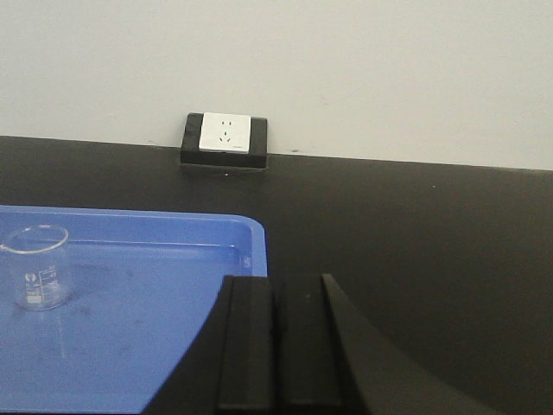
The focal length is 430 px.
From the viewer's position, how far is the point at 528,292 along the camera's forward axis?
450 mm

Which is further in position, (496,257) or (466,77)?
(466,77)

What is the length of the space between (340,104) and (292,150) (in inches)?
4.92

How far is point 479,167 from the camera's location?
0.835m

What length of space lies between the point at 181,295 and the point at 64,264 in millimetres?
105

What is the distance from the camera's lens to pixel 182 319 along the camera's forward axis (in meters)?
0.377

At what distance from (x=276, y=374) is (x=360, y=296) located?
361mm

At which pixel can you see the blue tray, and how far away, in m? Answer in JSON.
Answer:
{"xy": [174, 295], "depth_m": 0.407}

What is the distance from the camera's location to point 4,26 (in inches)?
28.93

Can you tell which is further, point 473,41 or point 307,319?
point 473,41

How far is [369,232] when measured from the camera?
0.552 metres

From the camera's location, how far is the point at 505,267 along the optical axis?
1.618 ft

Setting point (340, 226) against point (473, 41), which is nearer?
point (340, 226)

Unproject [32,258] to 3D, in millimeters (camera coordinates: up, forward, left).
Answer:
(-53, 349, 197)

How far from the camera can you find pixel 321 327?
94mm

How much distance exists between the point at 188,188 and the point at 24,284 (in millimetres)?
302

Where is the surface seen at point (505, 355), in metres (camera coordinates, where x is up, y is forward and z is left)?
(-0.136, 0.362, -0.191)

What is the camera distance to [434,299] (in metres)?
0.429
